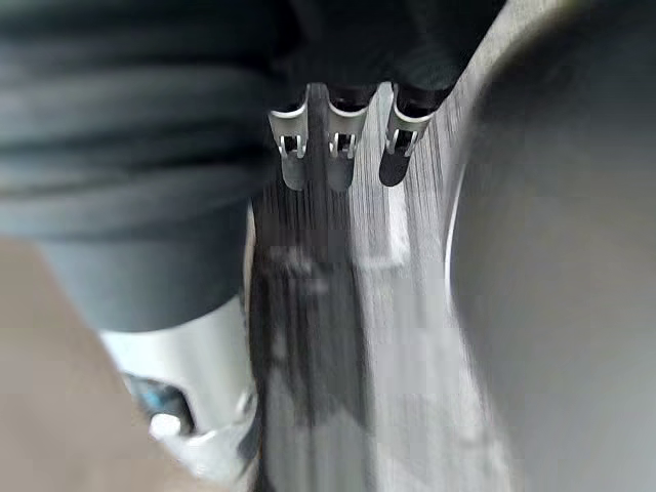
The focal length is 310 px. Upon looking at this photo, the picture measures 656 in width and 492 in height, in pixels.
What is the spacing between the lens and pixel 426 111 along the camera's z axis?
11.6 centimetres

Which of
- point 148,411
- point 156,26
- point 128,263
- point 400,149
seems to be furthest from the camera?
point 400,149

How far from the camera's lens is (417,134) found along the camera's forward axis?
140 mm

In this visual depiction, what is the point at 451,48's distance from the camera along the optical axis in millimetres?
65

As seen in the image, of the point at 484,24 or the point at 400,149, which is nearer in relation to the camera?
the point at 484,24

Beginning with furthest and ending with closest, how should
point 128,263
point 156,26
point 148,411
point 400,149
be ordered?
point 400,149
point 148,411
point 128,263
point 156,26

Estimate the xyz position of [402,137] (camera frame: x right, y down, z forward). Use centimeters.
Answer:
(3.7, -5.4, 13.9)

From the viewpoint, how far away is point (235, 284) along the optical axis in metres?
0.081

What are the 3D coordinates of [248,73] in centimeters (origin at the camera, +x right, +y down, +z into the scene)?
(-1.2, -3.1, 5.2)

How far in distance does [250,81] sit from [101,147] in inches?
1.06

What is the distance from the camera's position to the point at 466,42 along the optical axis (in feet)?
0.212

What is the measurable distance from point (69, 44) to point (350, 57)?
0.156 ft

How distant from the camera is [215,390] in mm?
87

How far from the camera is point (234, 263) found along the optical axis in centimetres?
7.7

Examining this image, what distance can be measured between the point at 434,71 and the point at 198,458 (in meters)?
0.126

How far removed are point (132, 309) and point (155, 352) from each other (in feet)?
0.044

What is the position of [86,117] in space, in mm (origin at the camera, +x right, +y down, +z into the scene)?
(-36, -22, 47)

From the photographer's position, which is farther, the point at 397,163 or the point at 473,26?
the point at 397,163

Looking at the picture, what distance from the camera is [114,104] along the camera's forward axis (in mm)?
47

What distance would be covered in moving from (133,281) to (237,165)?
0.033m

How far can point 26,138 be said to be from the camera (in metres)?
0.048

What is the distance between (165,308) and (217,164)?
1.40 inches

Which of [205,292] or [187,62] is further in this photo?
[205,292]
